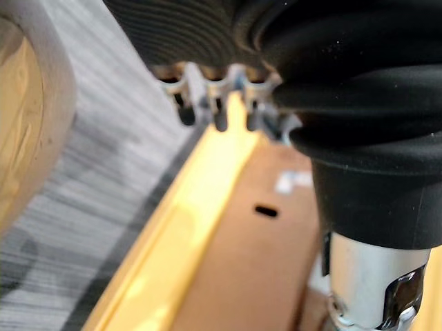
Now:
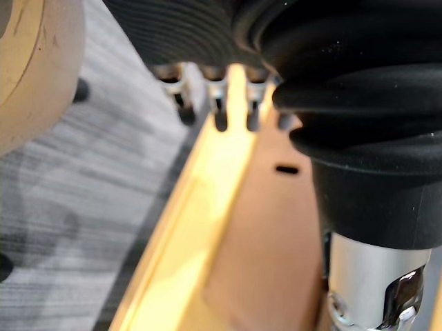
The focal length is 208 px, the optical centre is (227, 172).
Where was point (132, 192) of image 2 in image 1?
[103, 220]
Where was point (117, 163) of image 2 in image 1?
[91, 188]
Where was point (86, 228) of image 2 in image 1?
[44, 258]
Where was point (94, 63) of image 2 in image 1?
[85, 88]
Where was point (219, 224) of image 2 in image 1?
[193, 263]
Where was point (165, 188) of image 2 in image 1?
[138, 219]
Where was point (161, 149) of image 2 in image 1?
[141, 178]
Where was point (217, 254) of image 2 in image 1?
[186, 296]
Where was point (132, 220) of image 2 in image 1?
[97, 252]
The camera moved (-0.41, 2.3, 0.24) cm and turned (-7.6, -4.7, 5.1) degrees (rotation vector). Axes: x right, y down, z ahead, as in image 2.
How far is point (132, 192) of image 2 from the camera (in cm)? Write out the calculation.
In image 1: (103, 220)
Lens distortion: small
With the camera's turn undone = (103, 220) rotated by (7.6, 4.7, -5.1) degrees = (131, 200)
Shift in y = 200 - 192 = 8 px, too small to triangulate
Depth by eye ≈ 58.7 cm
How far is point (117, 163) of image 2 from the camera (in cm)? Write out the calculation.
In image 1: (91, 188)
Lens distortion: small
With the camera's turn undone = (91, 188) rotated by (7.6, 4.7, -5.1) degrees = (115, 171)
Shift in y = 171 - 163 = 8 px, too small to triangulate
Depth by eye ≈ 55.2 cm
